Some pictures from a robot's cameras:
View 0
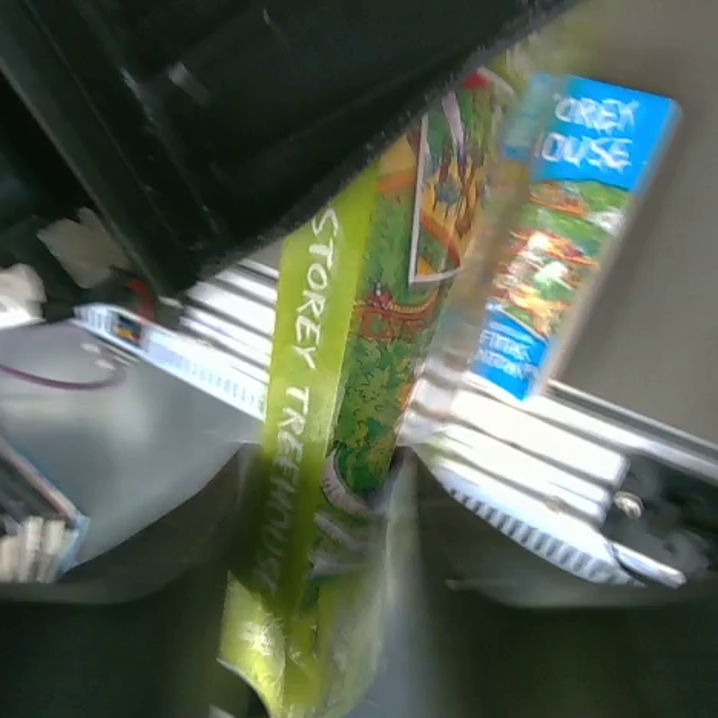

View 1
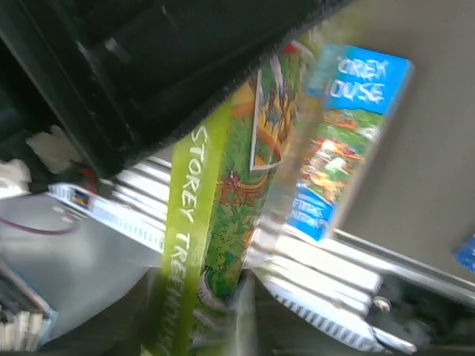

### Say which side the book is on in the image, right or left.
right

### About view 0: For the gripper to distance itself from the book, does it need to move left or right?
left

